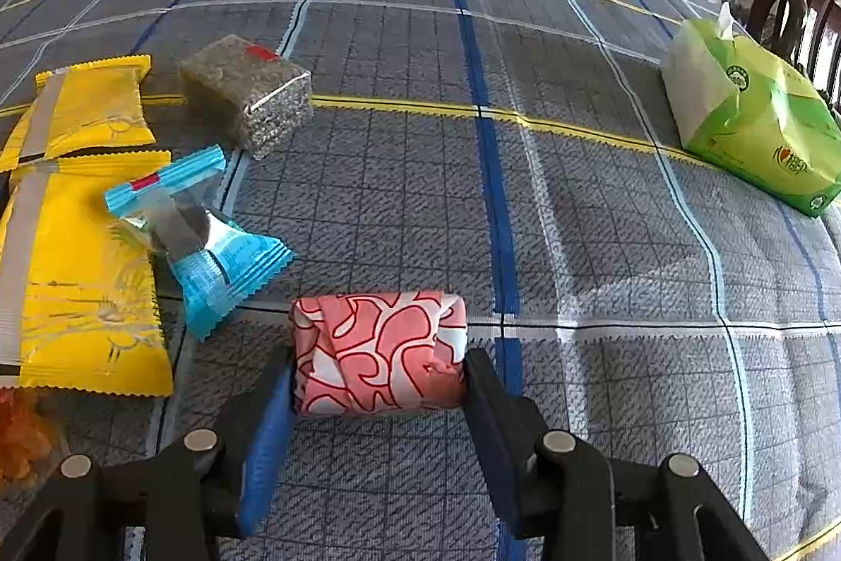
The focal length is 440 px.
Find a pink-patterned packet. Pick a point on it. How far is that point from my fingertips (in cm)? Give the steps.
Where the fingertips would meet: pixel (381, 363), depth ≈ 12.9 cm
Pink-patterned packet: pixel (368, 352), depth ≈ 10.5 cm
Forward = object depth - fingertip depth = 10.5 - 12.9 = -2.4 cm
Right of the fingertips ≈ -0.3 cm
Down from the fingertips ≈ -1.0 cm
Straight-line distance = √(forward² + right² + down²) = √((-2.4)² + (-0.3)² + (-1.0)²) = 2.6 cm
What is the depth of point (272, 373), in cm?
9.6
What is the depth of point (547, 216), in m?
0.16
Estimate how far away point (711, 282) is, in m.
0.15
